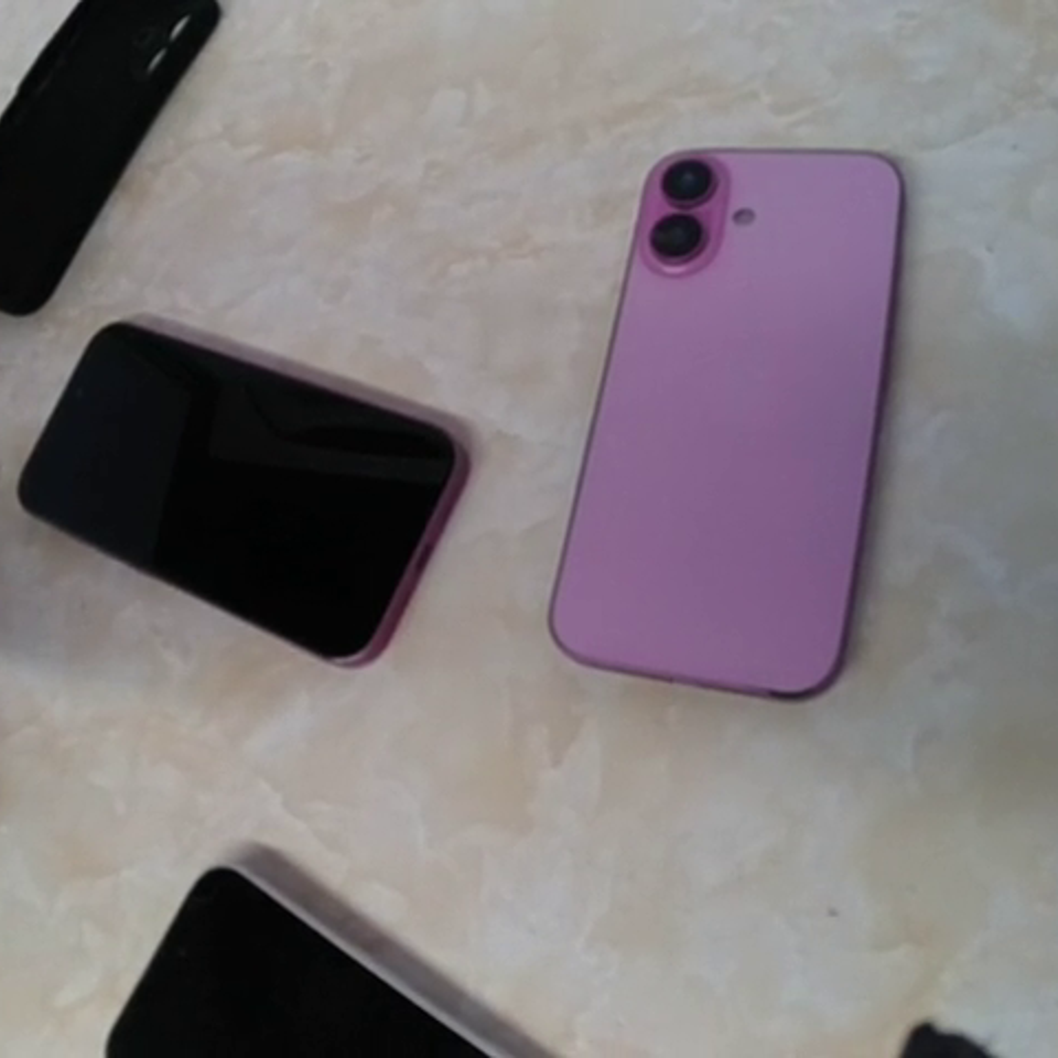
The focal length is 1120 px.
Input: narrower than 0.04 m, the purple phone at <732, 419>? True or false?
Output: False
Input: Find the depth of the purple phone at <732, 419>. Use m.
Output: It's about 0.269 m away.
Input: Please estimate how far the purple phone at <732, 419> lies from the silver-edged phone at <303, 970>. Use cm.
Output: Roughly 17.2 cm.
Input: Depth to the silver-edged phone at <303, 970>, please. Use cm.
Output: 26.6 cm, roughly.
